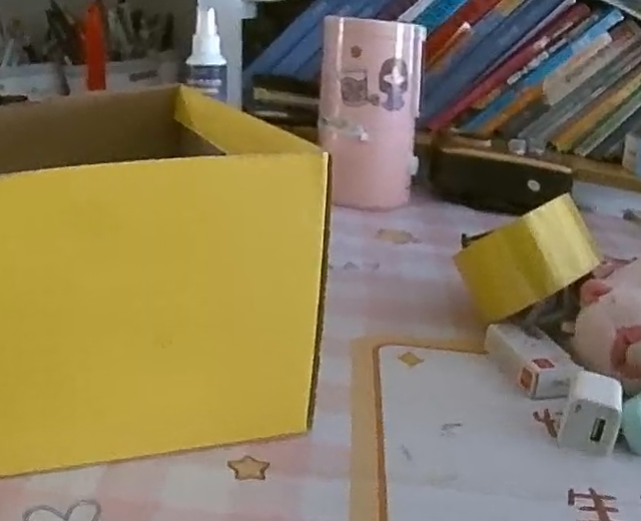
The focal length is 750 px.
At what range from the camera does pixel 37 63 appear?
35.12 inches

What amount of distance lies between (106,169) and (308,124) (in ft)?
1.79

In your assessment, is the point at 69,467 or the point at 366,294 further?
the point at 366,294

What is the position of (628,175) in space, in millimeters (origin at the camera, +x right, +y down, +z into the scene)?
(329, -102, 751)

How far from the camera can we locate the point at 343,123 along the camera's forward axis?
0.62m

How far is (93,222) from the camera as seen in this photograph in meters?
0.24

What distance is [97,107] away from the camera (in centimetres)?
42.0

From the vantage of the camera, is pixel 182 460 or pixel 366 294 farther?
pixel 366 294

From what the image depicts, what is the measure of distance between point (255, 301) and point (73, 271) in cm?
6.8

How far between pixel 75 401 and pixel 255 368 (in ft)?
0.23

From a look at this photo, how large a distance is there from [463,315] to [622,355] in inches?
4.50

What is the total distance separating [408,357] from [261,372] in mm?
119

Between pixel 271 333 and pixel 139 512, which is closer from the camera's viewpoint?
pixel 139 512

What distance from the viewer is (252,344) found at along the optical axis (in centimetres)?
27.9

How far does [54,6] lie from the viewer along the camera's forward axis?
86.8 cm

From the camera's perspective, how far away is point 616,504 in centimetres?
27.9

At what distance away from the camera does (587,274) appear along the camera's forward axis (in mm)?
388

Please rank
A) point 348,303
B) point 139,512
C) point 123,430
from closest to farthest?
point 139,512 < point 123,430 < point 348,303

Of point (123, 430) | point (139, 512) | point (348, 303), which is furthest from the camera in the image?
point (348, 303)

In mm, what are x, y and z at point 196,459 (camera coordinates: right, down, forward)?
(-47, 77, 280)

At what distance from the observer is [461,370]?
0.37 metres

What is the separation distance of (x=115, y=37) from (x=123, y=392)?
73.3cm

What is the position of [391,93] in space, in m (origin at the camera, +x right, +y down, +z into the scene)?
(0.061, -0.138, 0.608)
